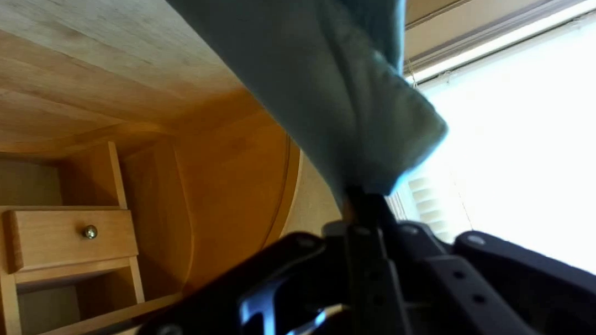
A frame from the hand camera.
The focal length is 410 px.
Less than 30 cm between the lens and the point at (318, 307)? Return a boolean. true
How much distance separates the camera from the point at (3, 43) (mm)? About 454 mm.
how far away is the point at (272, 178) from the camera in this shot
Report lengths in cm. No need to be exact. 74 cm, roughly.
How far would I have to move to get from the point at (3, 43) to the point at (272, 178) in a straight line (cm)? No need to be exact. roughly 43 cm
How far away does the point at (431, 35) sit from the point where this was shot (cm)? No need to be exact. The depth is 73 cm.
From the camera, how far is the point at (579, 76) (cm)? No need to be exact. The depth is 67 cm.
